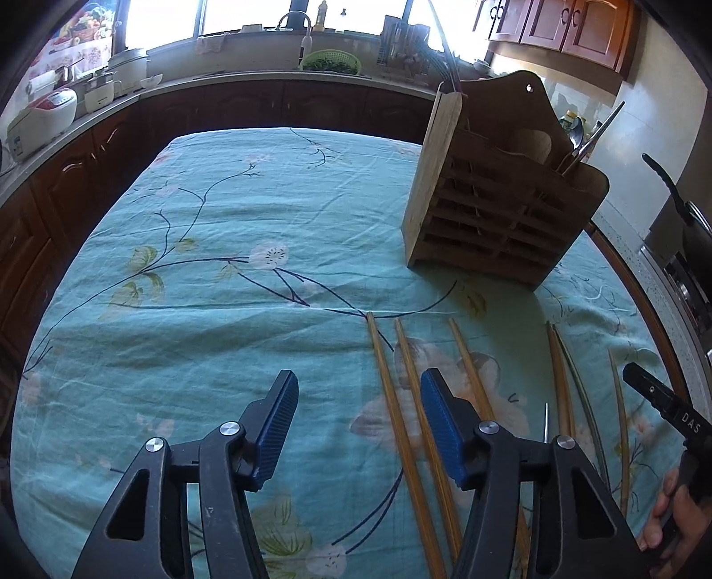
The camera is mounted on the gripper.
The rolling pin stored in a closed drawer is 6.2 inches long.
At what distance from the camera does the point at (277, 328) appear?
Around 0.172 metres.

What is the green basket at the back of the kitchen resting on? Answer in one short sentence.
The green basket is on the counter near the window.

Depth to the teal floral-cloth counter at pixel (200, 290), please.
It's 0.181 metres away.

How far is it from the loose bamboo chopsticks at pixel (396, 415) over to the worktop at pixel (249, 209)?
Around 0.224 metres.

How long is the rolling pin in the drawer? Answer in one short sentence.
The rolling pin is 6.2 inches long.

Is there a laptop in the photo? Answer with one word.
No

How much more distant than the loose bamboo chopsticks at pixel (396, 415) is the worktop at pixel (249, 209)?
0.094 metres farther.

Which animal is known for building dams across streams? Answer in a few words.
The beaver

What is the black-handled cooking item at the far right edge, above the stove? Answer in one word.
Pan

